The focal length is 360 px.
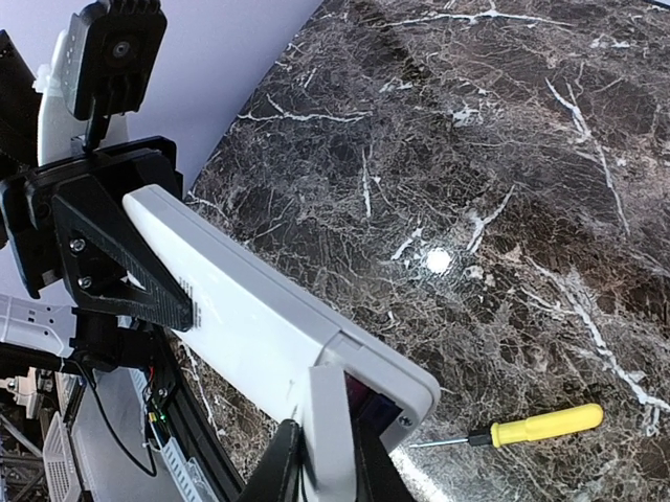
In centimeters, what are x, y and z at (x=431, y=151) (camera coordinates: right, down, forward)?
(10.5, -10.0, 33.4)

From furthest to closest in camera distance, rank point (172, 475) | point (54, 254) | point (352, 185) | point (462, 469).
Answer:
point (172, 475) → point (352, 185) → point (462, 469) → point (54, 254)

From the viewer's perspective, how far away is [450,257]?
29.3 cm

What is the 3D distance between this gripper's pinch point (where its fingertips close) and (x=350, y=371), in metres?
0.02

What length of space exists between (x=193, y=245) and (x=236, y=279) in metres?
0.02

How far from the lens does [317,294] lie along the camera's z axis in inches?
14.36

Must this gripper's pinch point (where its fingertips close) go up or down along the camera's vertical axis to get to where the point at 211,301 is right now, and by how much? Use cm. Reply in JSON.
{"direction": "up", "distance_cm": 3.5}

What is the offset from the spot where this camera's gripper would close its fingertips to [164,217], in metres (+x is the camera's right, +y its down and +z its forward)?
(-0.058, -0.065, 0.027)

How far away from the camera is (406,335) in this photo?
29.5 cm

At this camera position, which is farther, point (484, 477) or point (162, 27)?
point (484, 477)

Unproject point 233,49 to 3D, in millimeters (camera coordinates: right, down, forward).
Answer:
(-165, -367, 566)

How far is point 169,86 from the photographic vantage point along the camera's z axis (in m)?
0.53

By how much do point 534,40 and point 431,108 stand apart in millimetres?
144

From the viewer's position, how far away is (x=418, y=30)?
15.49 inches

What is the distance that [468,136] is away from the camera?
0.31 m

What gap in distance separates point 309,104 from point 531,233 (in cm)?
34.4

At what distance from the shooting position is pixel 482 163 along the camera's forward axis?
0.30 m

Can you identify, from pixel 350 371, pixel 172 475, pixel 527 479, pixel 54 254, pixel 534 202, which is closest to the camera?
pixel 350 371

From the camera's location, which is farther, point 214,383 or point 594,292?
point 214,383

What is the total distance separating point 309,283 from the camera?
37.6 cm

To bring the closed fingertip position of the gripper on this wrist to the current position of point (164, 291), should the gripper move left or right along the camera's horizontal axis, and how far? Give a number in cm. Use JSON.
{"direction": "left", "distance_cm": 5.8}

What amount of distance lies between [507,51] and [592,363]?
31.3 cm

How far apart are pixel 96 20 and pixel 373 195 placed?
0.30 meters

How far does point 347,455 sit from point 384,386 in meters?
0.02

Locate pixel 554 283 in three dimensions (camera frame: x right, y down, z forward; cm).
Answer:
(17.3, 2.4, 23.4)

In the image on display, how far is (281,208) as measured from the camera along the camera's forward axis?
17.28 inches

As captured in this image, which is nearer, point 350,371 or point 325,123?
point 350,371
